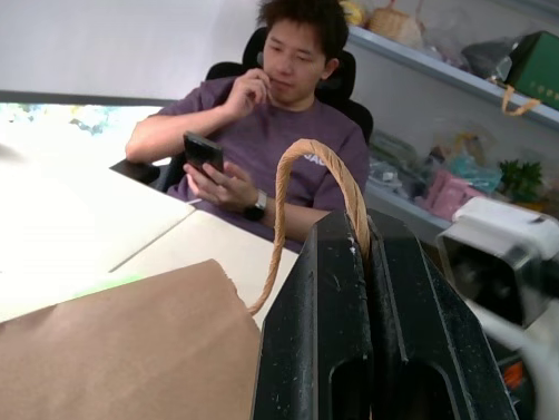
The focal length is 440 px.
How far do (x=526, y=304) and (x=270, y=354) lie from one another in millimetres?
149

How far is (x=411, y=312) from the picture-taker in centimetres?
6.3

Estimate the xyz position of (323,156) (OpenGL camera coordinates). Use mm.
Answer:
(10, 12, -102)

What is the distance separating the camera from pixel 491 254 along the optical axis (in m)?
0.171

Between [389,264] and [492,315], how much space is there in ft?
0.450

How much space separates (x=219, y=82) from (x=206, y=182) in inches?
11.00

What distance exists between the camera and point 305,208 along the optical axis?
37.43 inches

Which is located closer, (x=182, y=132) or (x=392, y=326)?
(x=392, y=326)

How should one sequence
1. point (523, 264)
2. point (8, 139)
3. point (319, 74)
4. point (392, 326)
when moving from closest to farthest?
point (392, 326)
point (523, 264)
point (8, 139)
point (319, 74)

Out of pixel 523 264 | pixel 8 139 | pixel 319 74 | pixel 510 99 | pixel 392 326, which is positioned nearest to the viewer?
pixel 392 326

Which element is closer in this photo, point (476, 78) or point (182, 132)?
point (182, 132)

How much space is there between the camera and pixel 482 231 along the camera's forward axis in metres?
0.179

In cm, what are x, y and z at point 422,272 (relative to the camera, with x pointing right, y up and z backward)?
(2.3, -1.0, -6.9)

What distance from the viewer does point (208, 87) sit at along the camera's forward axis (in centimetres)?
102.6

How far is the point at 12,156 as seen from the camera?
59.8cm

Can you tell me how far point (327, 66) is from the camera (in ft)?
3.127

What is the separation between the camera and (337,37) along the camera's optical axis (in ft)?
3.015

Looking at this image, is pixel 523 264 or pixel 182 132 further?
pixel 182 132

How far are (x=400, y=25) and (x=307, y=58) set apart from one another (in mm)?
633

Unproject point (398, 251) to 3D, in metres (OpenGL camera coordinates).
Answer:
(0.020, -0.007, -0.073)

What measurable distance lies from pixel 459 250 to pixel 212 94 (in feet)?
2.989

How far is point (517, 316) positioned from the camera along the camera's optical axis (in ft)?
0.572
